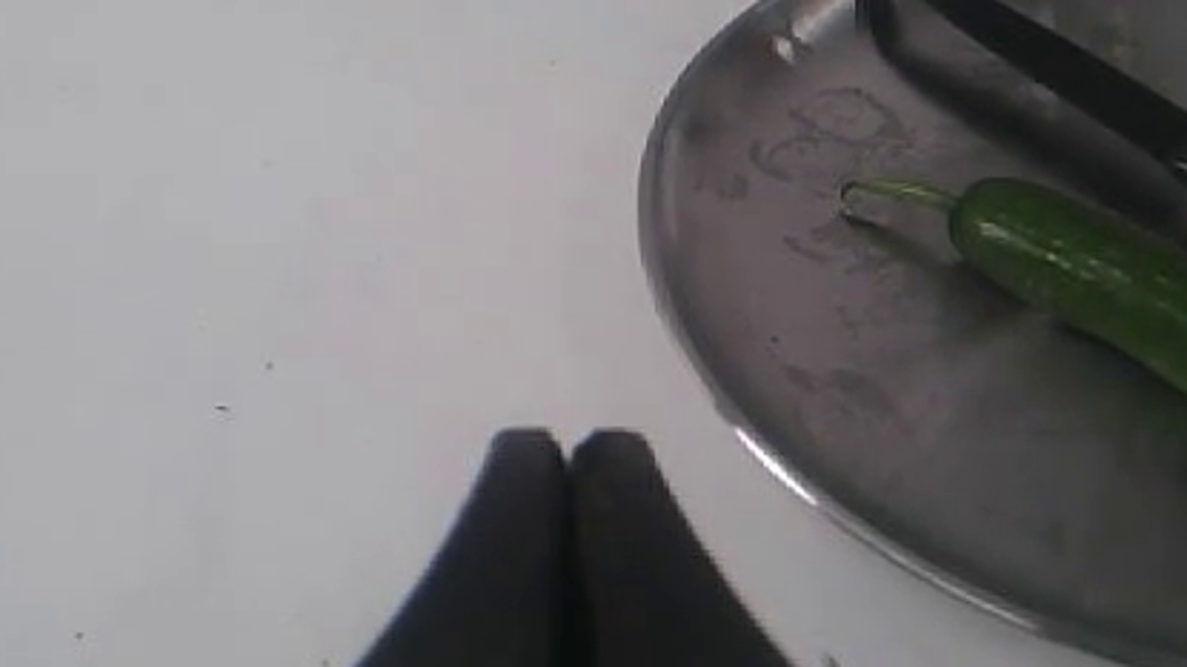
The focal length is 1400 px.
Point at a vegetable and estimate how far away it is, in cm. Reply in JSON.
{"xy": [1074, 261], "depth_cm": 31.8}
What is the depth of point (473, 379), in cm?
32.5
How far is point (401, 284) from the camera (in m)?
0.352
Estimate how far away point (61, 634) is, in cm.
27.9
